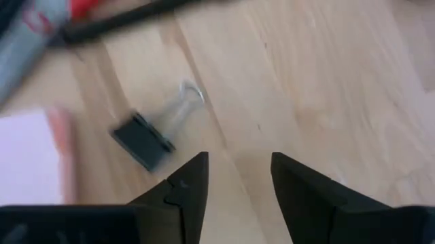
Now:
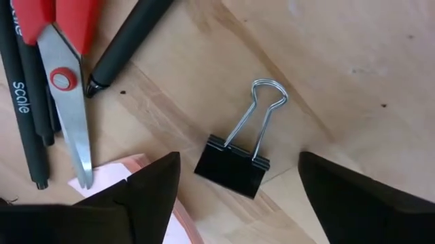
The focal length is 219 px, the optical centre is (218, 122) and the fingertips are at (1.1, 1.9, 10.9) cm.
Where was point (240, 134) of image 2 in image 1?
[159, 119]
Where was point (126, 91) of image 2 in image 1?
[84, 59]
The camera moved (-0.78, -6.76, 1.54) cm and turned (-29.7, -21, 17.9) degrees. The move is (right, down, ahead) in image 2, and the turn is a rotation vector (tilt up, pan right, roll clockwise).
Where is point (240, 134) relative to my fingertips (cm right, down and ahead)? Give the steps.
Match in image 1: (159, 119)
Lens distortion: small
Without the rotation = (159, 119) rotated by (29.7, 21, -17.9) degrees = (221, 5)
Shift in y = 5 - 134 = -129 px
Pixels from centre = 5 - 122 = -117 px
Depth = (focal length · move down - pixels from centre · move ahead) / shift = (219 · (-6.76) - (-117) · 1.54) / (-129) = (-1480.44 - (-180.18)) / (-129) = -1300.26 / (-129) = 10.1 cm
Right of the camera = (x - centre x) · depth / focal length = (240 - 218) · 10.1 / 219 = 1.0 cm
Down from the camera = (y - centre y) · depth / focal length = (134 - 122) · 10.1 / 219 = 0.6 cm
From the fingertips = (right, down, depth) - fingertips = (1.0, 0.6, 10.1) - (1.1, 1.9, 10.9) = (-0.1, -1.3, -0.8) cm
If I closed now, would that point be between the fingertips? maybe
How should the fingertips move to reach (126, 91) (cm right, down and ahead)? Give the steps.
Match in image 1: (84, 59)
Lens distortion: small
Without the rotation = (84, 59) rotated by (29.7, 21, -17.9) degrees = (126, -29)
Shift in y = -29 - 91 = -120 px
Pixels from centre = -29 - 122 = -151 px
Depth = (focal length · move down - pixels from centre · move ahead) / shift = (219 · (-6.76) - (-151) · 1.54) / (-120) = (-1480.44 - (-232.54)) / (-120) = -1247.9 / (-120) = 10.4 cm
Right of the camera = (x - centre x) · depth / focal length = (126 - 218) · 10.4 / 219 = -4.4 cm
Down from the camera = (y - centre y) · depth / focal length = (91 - 122) · 10.4 / 219 = -1.5 cm
From the fingertips = (right, down, depth) - fingertips = (-4.4, -1.5, 10.4) - (1.1, 1.9, 10.9) = (-5.5, -3.4, -0.5) cm
If I closed now, would that point be between the fingertips? no
